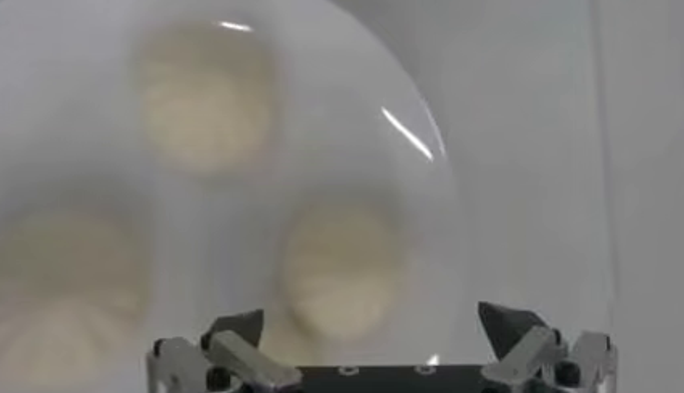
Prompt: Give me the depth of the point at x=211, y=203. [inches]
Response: Approximately 12.1 in.

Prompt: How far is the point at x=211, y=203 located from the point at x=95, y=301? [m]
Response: Approximately 0.079 m.

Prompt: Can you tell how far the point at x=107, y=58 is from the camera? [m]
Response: Approximately 0.285 m.

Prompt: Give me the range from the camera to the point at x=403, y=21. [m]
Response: Approximately 0.383 m.

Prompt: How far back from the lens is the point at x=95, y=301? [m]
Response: Approximately 0.275 m.

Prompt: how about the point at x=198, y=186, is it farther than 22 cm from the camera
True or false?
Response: True.

